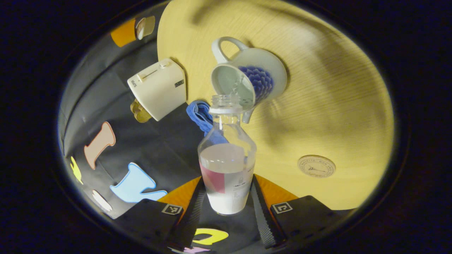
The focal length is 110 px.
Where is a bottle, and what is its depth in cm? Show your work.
Pixel: (226, 147)
Opposite edges: (199, 158), (256, 150)
Apparent size = sqrt((256 - 199)**2 + (158 - 150)**2) = 58 px
Real size ~ 5.4 cm
Depth = focal length * real size / apparent size = 110 * 5.4 / 58 = 10.2 cm
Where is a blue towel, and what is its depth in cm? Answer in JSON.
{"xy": [200, 115], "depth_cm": 37.5}
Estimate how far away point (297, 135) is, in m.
0.186
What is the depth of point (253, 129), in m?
0.293
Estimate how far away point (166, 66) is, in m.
0.242
